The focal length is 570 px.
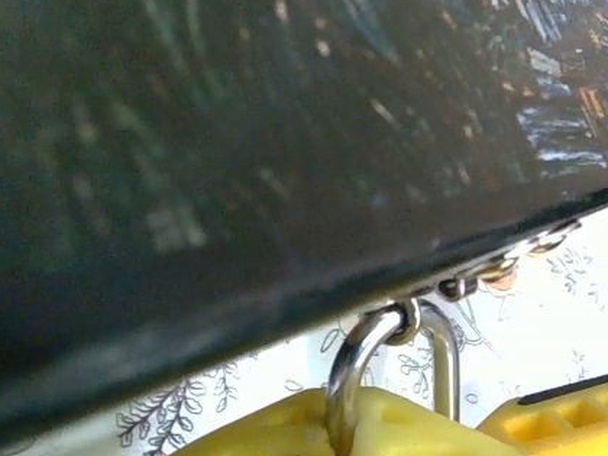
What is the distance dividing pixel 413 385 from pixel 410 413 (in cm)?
8.9

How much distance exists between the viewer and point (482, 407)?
18.6 centimetres

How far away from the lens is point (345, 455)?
0.233ft

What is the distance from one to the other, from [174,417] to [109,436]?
13 millimetres

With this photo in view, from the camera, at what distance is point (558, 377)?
0.755 feet

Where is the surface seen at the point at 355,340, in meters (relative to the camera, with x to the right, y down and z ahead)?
(0.007, 0.015, 0.076)

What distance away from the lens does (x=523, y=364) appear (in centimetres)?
21.4

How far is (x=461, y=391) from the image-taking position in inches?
6.99

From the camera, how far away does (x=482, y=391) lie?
189 mm

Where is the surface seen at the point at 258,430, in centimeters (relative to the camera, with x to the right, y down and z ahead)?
(-0.6, 2.8, 7.8)

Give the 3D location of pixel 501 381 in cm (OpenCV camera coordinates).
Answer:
(7.1, 5.5, 19.9)

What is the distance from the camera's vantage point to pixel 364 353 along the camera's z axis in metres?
0.077

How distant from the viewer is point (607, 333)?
0.936ft

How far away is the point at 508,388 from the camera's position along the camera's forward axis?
0.201 metres
